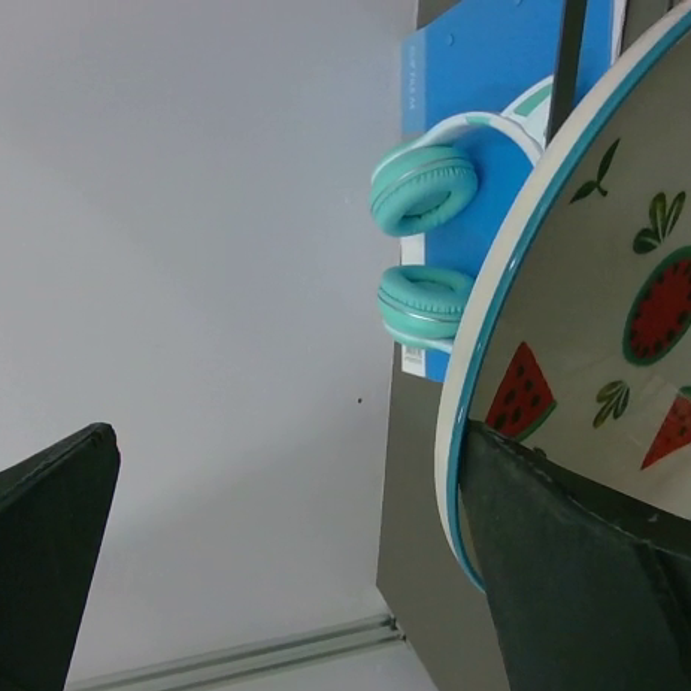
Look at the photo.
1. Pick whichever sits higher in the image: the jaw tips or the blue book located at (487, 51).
the blue book located at (487, 51)
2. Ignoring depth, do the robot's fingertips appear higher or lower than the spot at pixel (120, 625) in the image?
higher
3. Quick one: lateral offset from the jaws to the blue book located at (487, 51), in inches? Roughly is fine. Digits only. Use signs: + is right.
6
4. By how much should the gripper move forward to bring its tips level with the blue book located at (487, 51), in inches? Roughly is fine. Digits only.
15
